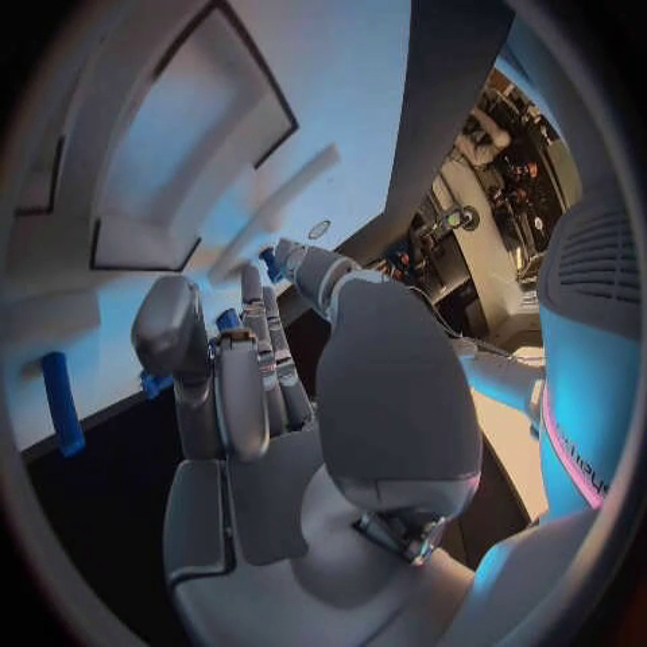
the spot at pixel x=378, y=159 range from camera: 11.6 centimetres
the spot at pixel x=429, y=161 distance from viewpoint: 16.0 centimetres
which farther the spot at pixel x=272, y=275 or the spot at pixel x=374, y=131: the spot at pixel x=272, y=275
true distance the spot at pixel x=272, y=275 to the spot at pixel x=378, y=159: 11.0 centimetres
